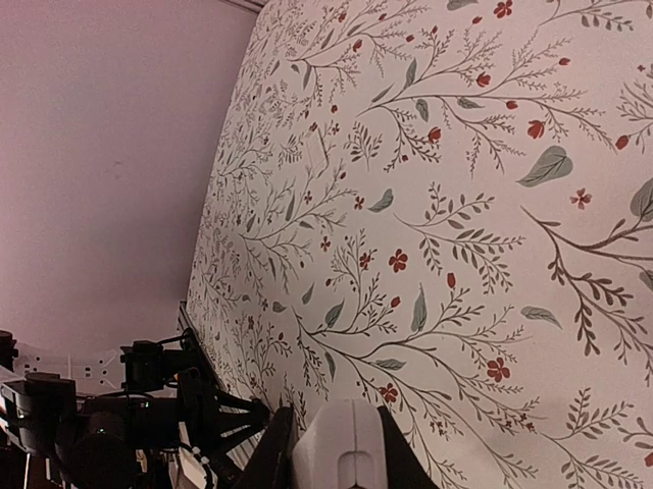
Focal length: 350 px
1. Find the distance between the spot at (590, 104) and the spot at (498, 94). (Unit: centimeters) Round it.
approx. 6 cm
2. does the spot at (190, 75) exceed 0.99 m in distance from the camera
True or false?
false
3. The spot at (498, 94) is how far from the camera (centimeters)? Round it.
approx. 19 cm
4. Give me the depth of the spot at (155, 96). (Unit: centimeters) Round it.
approx. 63 cm
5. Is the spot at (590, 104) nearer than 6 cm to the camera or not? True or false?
false
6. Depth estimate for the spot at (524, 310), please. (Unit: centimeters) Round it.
approx. 16 cm
